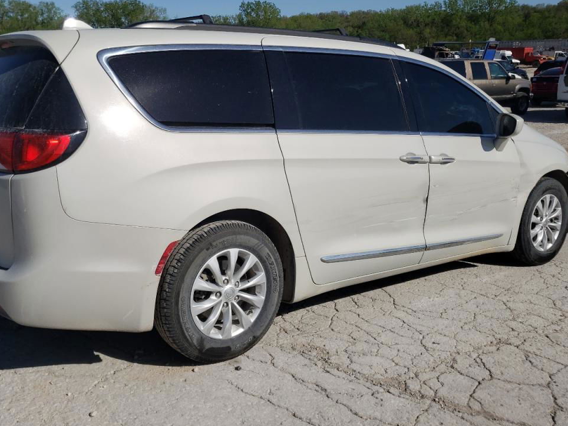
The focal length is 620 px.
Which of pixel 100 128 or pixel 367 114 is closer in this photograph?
pixel 100 128

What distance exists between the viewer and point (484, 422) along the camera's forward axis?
117 inches

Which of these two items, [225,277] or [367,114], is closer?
[225,277]

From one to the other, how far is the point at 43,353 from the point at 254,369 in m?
1.23

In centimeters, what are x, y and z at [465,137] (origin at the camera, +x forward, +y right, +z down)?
(462, 133, -55)

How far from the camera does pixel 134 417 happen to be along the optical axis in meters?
2.94

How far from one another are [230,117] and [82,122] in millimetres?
838

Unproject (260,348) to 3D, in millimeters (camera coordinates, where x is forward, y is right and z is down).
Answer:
(3708, -142, 801)

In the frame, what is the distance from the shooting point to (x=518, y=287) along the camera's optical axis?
16.0ft

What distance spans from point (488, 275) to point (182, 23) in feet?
10.3

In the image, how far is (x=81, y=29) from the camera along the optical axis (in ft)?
10.8

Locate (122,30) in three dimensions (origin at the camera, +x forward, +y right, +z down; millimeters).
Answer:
(3310, -873, -986)

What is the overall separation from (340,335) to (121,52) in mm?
2108

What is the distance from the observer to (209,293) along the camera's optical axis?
3.37 m

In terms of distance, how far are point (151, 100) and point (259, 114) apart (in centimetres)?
68

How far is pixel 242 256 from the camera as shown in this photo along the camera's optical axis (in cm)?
342

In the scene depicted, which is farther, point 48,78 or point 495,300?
point 495,300

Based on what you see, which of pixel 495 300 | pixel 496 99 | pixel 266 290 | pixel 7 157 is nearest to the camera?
pixel 7 157

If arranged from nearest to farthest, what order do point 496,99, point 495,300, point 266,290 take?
point 266,290, point 495,300, point 496,99

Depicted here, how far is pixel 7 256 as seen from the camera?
3.00m

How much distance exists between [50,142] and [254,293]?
4.55 ft

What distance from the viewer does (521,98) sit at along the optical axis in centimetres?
2038

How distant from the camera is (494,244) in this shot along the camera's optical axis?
196 inches
